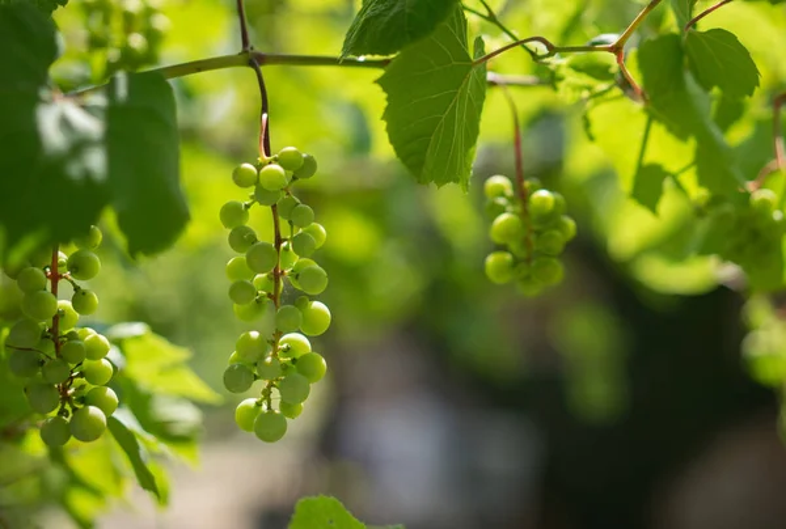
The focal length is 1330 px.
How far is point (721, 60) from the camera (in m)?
0.665
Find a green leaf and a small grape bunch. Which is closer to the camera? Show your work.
Green leaf: pixel (144, 161), depth: about 50.4 cm
Small grape bunch: pixel (269, 291), depth: about 59.3 cm
Depths: 50.4 < 59.3
Closer to the camera: green leaf
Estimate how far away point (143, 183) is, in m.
0.500
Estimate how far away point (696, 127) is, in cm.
69.8
